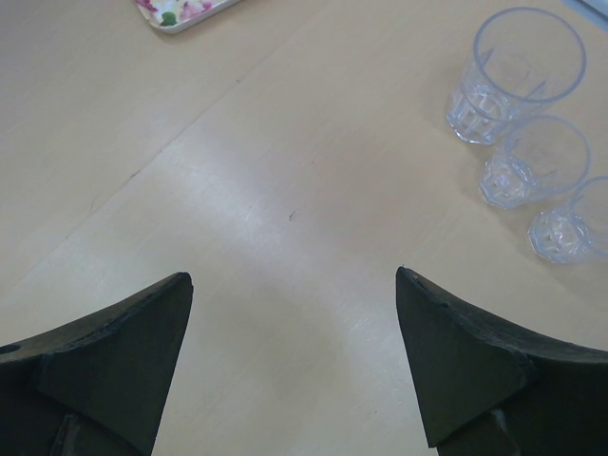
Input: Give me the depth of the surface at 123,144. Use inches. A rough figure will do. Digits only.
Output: 14
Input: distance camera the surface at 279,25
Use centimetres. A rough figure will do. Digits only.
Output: 39
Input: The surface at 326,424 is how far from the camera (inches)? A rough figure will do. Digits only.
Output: 12
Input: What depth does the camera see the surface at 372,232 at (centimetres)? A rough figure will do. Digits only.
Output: 34
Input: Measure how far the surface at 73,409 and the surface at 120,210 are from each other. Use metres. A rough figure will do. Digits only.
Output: 0.31
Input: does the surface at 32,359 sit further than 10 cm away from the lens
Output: nope
